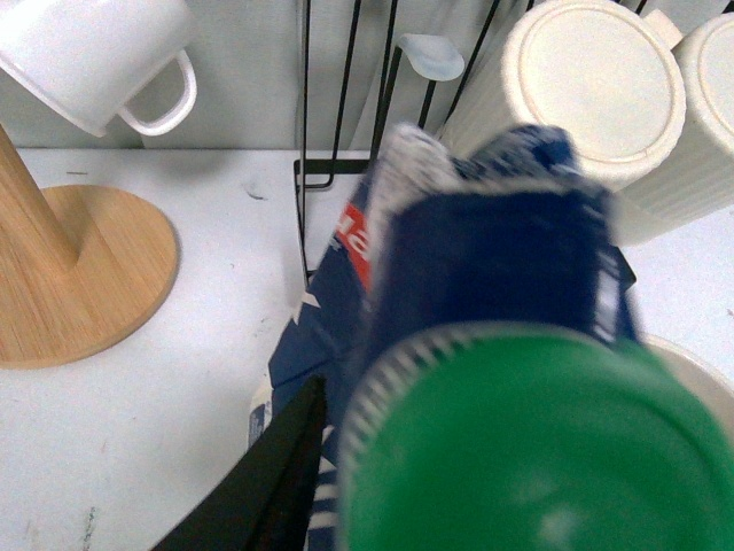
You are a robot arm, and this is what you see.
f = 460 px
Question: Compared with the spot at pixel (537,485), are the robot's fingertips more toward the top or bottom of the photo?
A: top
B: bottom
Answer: A: top

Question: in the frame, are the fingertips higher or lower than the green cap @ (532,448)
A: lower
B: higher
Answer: B: higher

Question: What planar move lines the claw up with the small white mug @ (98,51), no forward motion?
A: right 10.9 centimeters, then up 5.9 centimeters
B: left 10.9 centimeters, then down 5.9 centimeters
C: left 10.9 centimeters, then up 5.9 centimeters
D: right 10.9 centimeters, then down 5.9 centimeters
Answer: C: left 10.9 centimeters, then up 5.9 centimeters

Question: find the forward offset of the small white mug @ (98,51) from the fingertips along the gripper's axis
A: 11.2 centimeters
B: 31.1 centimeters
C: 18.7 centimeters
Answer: A: 11.2 centimeters

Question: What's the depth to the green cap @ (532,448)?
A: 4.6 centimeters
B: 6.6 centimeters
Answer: B: 6.6 centimeters

